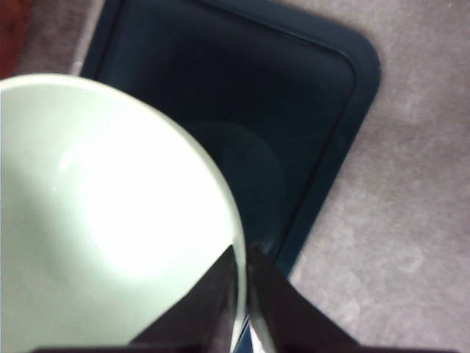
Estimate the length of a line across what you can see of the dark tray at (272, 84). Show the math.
Real size ≈ 15.8 cm
Edges: (91, 43), (341, 163)
Size in pixels = sqrt((341 - 91)^2 + (163 - 43)^2) = 277 px
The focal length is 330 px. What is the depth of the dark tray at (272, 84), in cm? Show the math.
Depth = focal length * real size / size in pixels = 330 * 15.8 / 277 = 18.8 cm
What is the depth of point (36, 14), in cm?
20.7
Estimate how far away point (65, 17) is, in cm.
20.2
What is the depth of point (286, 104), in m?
0.175
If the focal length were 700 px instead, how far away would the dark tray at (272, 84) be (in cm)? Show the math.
Depth = focal length * real size / size in pixels = 700 * 15.8 / 277 = 39.9 cm
